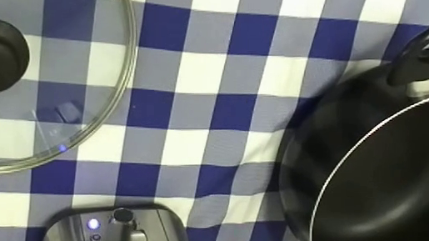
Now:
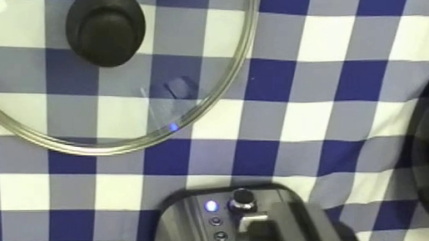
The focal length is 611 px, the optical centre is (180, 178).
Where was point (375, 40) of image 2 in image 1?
[244, 76]
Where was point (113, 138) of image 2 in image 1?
[1, 158]
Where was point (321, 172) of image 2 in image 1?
[198, 194]
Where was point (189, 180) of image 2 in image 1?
[75, 199]
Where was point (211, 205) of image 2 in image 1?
[93, 223]
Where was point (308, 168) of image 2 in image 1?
[187, 190]
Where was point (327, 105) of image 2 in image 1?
[203, 133]
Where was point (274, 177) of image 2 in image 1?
[155, 197]
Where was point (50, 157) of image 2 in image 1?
out of view
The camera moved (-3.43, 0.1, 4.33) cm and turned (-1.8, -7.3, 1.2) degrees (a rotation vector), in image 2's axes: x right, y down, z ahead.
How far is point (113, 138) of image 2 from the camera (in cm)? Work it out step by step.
Match in image 1: (1, 158)
Lens distortion: small
Corrected for the turn = (1, 158) rotated by (1.8, 7.3, -1.2) degrees = (82, 142)
Shift in x = 82 - 113 = -31 px
Pixels from centre = 82 - 180 = -98 px
Depth = (focal length * move right - pixels from centre * move ahead) / shift = (611 * (-3.43) - (-98) * 4.33) / (-31) = (-2095.73 - (-424.34)) / (-31) = -1671.39 / (-31) = 53.9 cm
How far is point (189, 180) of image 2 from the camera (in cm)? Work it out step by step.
Match in image 1: (75, 199)
Lens distortion: small
Corrected for the turn = (75, 199) rotated by (1.8, 7.3, -1.2) degrees = (154, 181)
Shift in x = 154 - 189 = -35 px
Pixels from centre = 154 - 180 = -26 px
Depth = (focal length * move right - pixels from centre * move ahead) / shift = (611 * (-3.43) - (-26) * 4.33) / (-35) = (-2095.73 - (-112.58)) / (-35) = -1983.15 / (-35) = 56.7 cm
